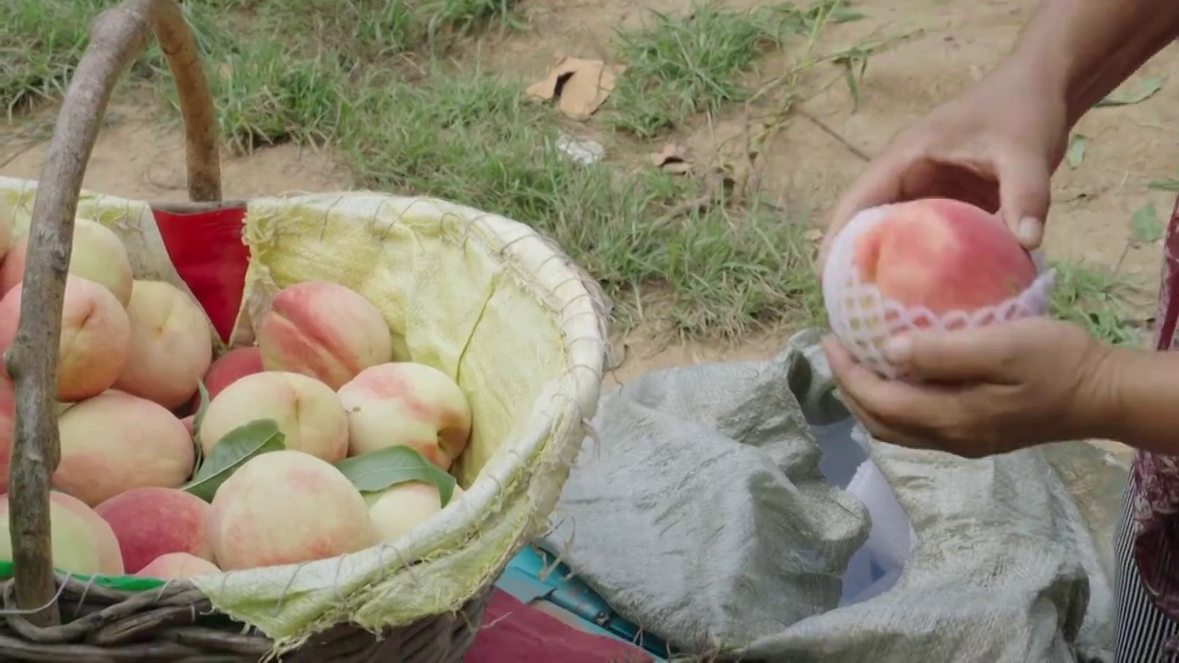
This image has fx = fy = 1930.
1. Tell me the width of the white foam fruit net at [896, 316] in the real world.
94 mm.
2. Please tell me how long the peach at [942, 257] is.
75 mm.
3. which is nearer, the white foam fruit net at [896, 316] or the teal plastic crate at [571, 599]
The white foam fruit net.
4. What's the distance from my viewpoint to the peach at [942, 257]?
802 mm.
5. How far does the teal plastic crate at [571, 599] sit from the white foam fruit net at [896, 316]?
357 mm.
